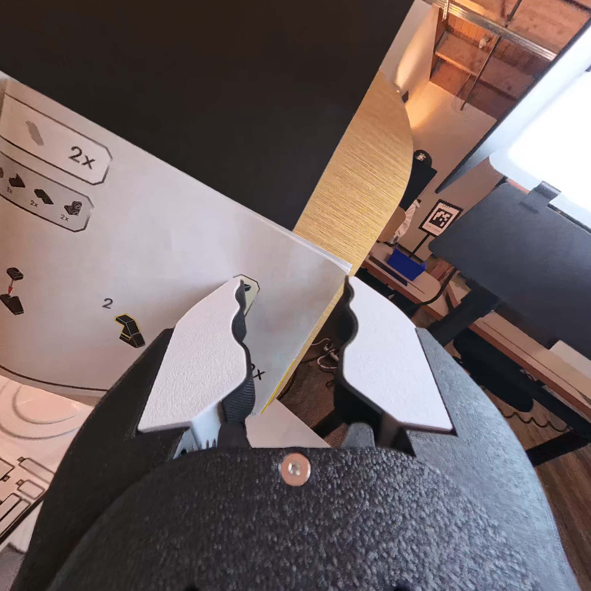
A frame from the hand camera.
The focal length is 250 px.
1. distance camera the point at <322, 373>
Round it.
154 centimeters.
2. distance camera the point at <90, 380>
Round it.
13 centimeters.
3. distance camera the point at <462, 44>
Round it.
417 centimeters.
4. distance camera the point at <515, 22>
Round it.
284 centimeters.
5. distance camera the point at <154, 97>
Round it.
11 centimeters.
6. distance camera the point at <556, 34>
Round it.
271 centimeters.
